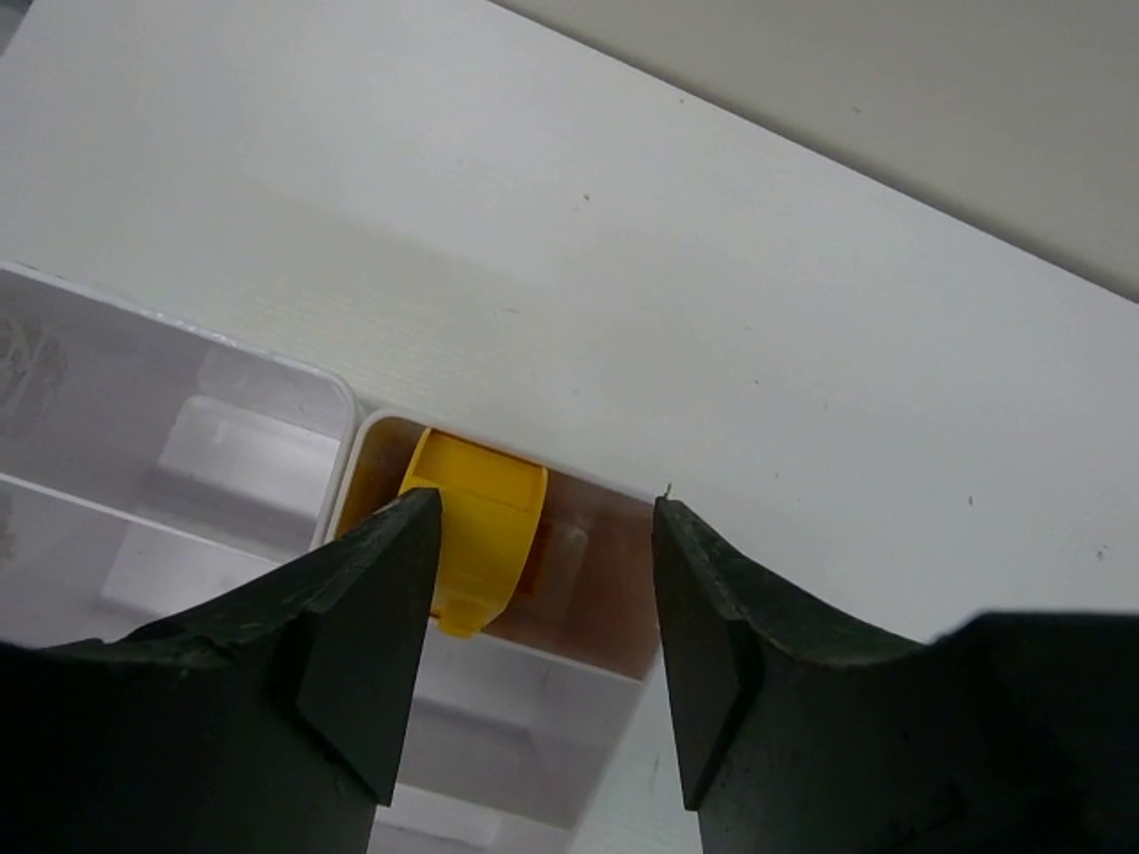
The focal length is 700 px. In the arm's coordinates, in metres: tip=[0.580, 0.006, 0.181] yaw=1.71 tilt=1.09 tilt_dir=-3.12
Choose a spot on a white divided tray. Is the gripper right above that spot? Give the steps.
White divided tray: at (171, 454)
Where the gripper would land: (532, 515)
Offset right in the image ≈ -0.124 m
Offset up in the image ≈ 0.030 m
Image right, in the arm's axes = (cos(yaw), sin(yaw)) = (cos(1.71), sin(1.71)) = (-0.139, 0.990)
Image up, in the arm's axes = (-sin(yaw), cos(yaw)) = (-0.990, -0.139)
Move = offset right × image right + offset up × image up = -0.124 × (-0.139, 0.990) + 0.030 × (-0.990, -0.139) = (-0.012, -0.127) m
Goal = tip + move = (0.580, 0.006) + (-0.012, -0.127) = (0.568, -0.121) m
Length of the move = √((-0.012)² + (-0.127)²) = 0.128 m
Lined up (within 0.02 m)? 0.128 ≥ 0.02, so no
